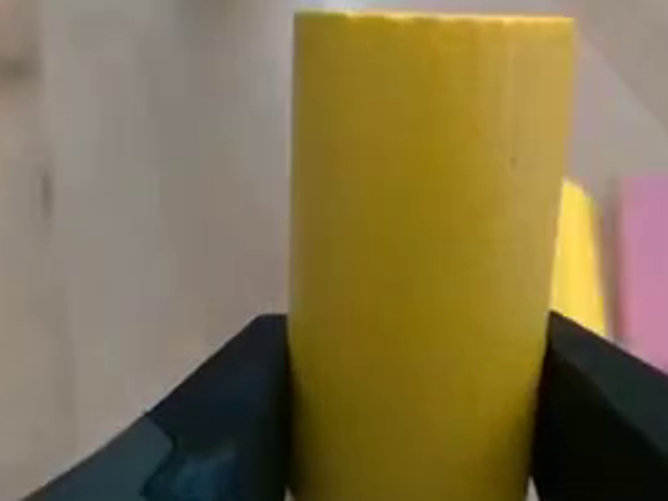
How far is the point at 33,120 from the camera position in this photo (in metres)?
0.392

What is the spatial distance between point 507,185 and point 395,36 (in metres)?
0.019

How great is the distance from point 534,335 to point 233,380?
3.3 centimetres

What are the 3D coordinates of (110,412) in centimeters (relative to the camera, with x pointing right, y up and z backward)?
(-7.7, -5.6, -28.3)

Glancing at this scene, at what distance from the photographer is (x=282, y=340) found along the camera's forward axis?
9.8 cm

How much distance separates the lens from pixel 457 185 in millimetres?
81

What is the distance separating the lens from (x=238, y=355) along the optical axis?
0.301 feet

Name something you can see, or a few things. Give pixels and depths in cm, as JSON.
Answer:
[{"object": "yellow cylinder", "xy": [429, 277], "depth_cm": 8.4}]

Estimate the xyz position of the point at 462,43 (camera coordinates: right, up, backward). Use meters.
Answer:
(0.012, 0.020, -0.078)

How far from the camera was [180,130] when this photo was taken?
14.40 inches

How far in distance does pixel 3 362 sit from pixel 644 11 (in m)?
0.303

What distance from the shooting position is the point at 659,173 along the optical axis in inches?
11.88

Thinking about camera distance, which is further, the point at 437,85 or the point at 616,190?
the point at 616,190

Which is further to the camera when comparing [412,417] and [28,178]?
[28,178]

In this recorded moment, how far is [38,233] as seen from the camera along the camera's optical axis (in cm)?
34.3

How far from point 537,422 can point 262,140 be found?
0.271 m

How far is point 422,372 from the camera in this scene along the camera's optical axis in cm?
8.7

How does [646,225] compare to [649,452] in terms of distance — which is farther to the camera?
[646,225]
